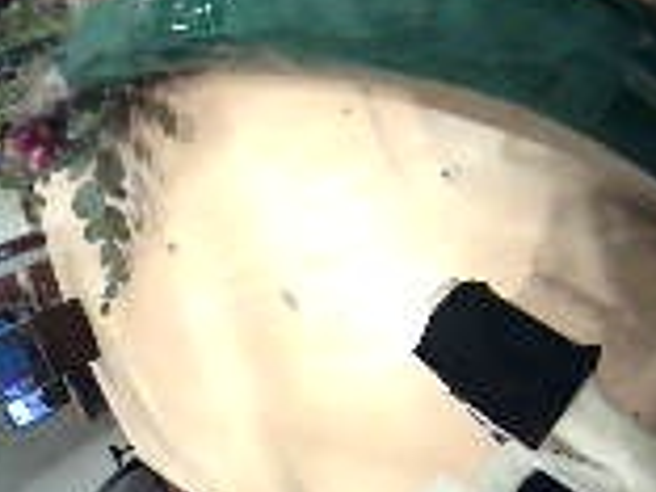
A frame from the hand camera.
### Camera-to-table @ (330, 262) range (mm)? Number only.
114

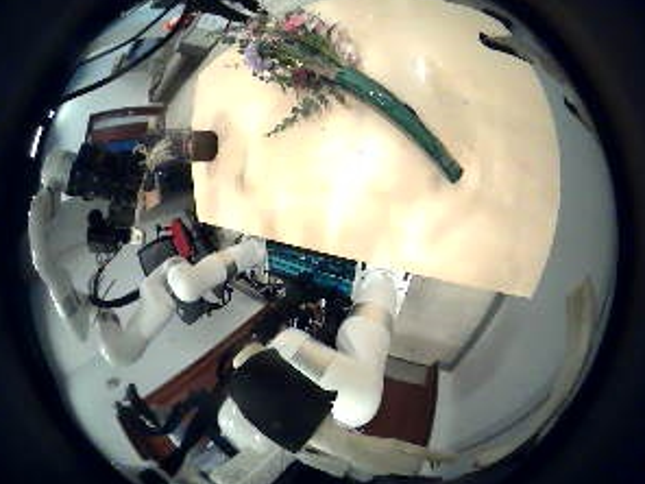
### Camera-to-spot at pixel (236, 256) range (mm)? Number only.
488

